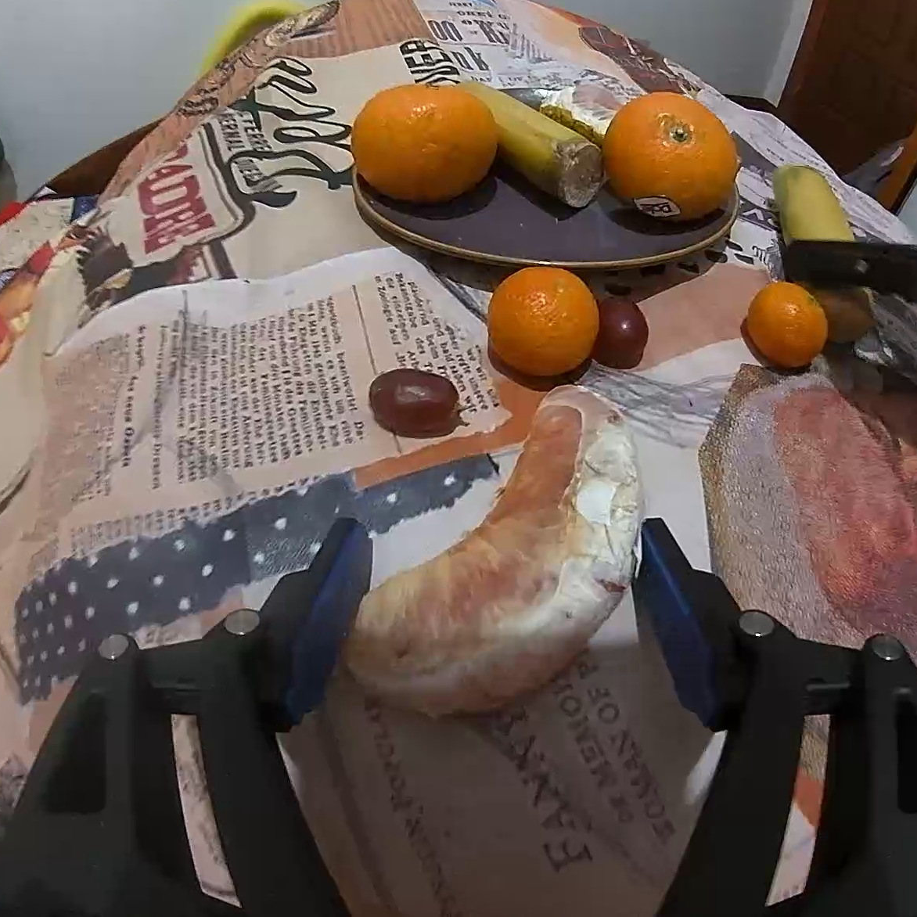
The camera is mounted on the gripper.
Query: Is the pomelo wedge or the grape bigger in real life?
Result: the pomelo wedge
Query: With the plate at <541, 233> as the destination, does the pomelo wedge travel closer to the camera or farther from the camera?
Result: farther
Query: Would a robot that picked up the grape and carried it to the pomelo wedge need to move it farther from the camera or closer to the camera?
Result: closer
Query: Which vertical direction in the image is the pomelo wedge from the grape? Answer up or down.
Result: down
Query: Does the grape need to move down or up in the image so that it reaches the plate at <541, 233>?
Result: up
